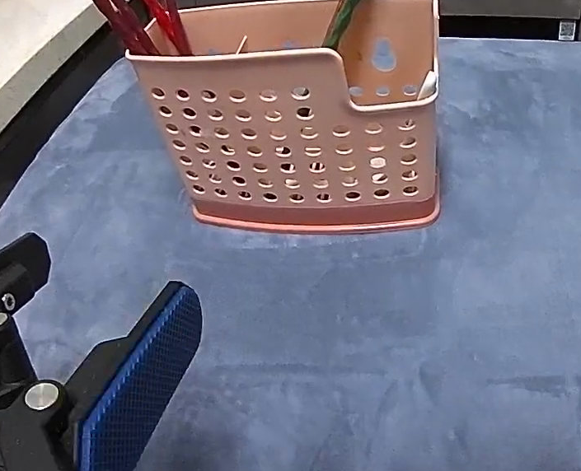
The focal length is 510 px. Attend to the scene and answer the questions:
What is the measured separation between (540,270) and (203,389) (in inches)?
8.82

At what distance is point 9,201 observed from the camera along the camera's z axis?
0.463 meters

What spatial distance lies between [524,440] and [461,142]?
0.243m

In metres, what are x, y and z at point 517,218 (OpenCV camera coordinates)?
(0.156, -0.009, 0.330)

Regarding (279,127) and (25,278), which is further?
(279,127)

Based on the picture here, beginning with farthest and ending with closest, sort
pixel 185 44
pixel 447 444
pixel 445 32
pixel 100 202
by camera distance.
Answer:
1. pixel 445 32
2. pixel 100 202
3. pixel 185 44
4. pixel 447 444

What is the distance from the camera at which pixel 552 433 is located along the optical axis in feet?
0.773

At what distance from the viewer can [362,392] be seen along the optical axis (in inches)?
11.09

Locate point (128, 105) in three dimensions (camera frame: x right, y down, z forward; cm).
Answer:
(-17.9, -13.1, 52.1)

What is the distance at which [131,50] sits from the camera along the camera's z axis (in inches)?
11.50

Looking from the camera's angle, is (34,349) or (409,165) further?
(34,349)

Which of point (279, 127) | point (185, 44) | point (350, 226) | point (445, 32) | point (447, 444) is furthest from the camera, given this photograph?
point (445, 32)

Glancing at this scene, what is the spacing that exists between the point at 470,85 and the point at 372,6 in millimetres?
189

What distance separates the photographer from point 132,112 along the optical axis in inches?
20.20

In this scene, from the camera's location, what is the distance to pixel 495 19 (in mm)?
635

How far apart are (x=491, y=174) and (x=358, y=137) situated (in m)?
0.131

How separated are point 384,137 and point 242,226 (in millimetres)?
135

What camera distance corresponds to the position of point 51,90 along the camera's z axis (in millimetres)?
587

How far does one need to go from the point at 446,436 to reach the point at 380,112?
0.599 feet

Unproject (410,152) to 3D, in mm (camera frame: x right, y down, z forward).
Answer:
(72, -49, 298)

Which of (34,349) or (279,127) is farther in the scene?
(34,349)

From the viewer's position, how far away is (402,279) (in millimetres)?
322

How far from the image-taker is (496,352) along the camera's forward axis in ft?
0.902
